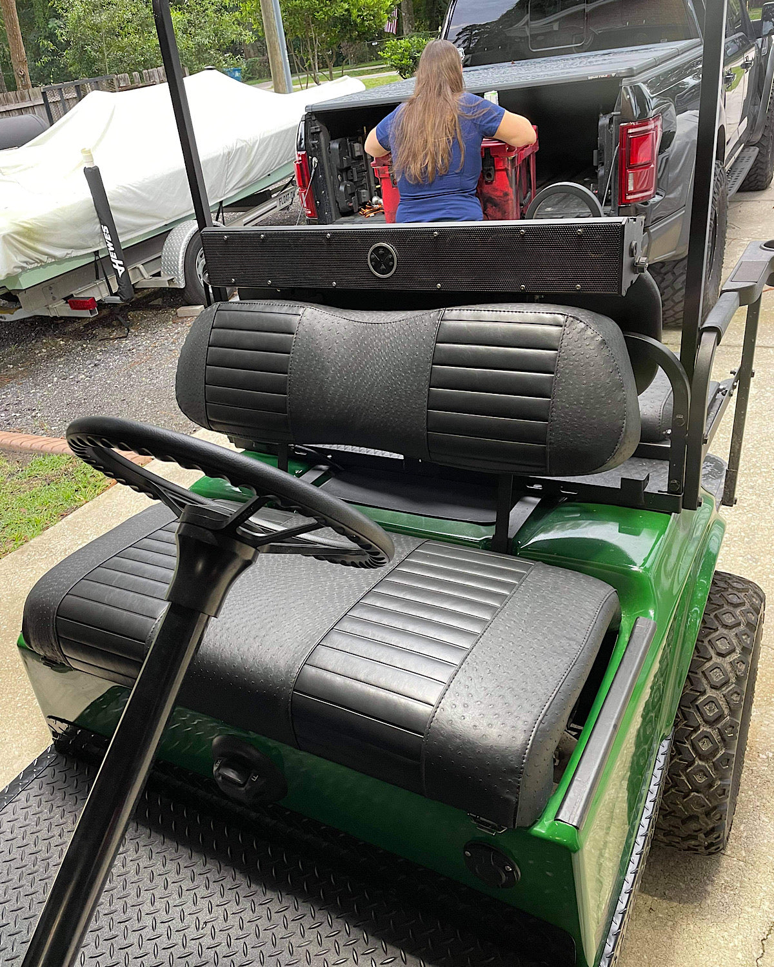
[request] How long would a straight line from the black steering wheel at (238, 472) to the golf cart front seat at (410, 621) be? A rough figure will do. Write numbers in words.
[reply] Forty-two centimetres
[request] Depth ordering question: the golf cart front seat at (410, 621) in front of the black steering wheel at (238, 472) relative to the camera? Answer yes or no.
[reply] No
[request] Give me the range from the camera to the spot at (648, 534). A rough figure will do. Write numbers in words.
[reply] One hundred eighty-five centimetres
